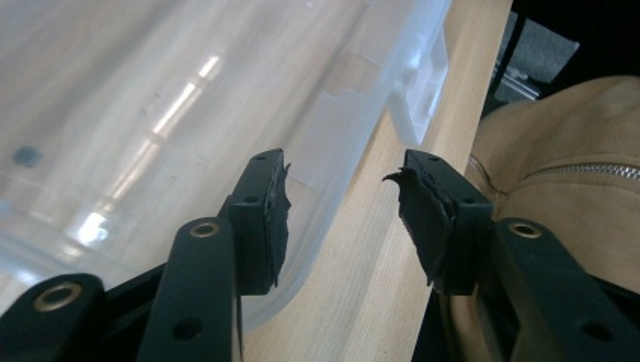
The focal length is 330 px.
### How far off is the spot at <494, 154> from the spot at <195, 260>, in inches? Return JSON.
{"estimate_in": 11.8}

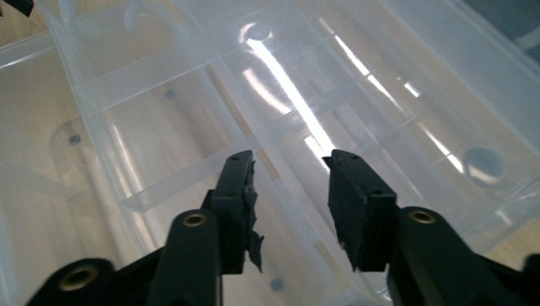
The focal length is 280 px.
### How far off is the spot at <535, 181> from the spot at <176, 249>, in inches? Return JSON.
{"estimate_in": 16.0}

